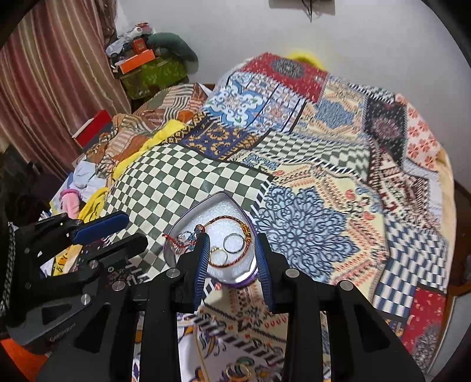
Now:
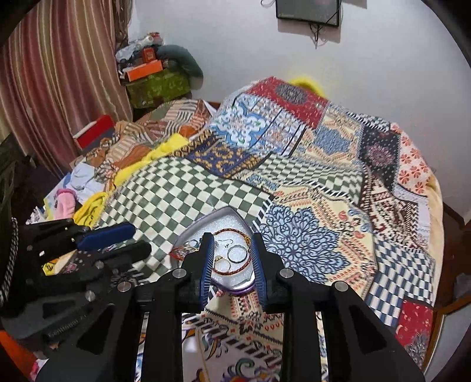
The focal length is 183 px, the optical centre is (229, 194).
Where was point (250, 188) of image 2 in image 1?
[247, 169]
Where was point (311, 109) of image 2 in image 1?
[310, 83]
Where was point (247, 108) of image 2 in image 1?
[242, 86]
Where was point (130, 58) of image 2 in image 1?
[121, 51]
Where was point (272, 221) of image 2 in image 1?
[271, 205]
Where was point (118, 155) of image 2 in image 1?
[117, 149]
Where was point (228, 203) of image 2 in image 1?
[224, 187]
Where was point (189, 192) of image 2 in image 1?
[182, 179]
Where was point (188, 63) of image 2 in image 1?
[180, 48]
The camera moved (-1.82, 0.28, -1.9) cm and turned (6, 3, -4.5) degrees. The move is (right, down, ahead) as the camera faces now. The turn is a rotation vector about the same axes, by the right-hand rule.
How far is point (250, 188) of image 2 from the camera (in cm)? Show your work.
Match in image 1: (247, 169)
Lens distortion: small
With the camera's turn undone = (247, 169) rotated by (-6, -3, 4.5) degrees = (238, 189)
Disparity in x = 238 - 250 = -12 px
Pixels from centre = 238 - 229 = 9 px
Depth = (focal length * move right - pixels from centre * move ahead) / disparity = (183 * (-1.82) - 9 * (-1.9)) / (-12) = (-333.06 - (-17.1)) / (-12) = -315.96 / (-12) = 26.3 cm
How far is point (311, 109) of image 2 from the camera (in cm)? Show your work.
Match in image 1: (310, 83)
Lens distortion: too large to triangulate
Depth ≈ 48.7 cm
